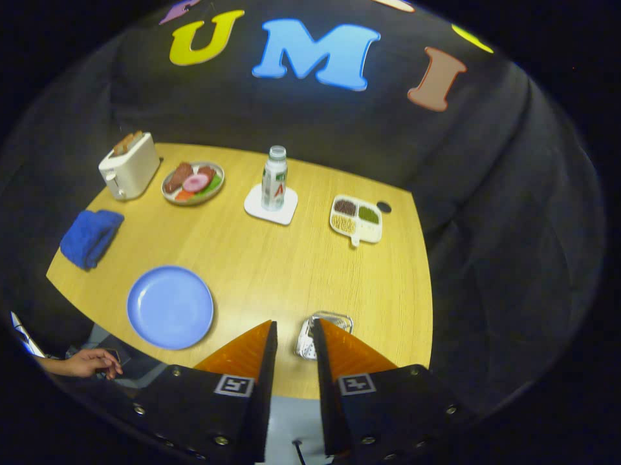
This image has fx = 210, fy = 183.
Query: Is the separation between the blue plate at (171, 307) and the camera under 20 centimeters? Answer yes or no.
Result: no
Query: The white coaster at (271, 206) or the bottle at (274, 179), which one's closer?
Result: That's the bottle.
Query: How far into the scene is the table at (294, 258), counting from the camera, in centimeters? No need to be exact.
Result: 50 centimeters.
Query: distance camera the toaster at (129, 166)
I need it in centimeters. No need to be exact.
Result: I'd say 43 centimeters.
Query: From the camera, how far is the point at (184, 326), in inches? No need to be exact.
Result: Estimated at 14 inches.
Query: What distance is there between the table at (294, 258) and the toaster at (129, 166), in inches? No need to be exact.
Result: Best guess: 23 inches.
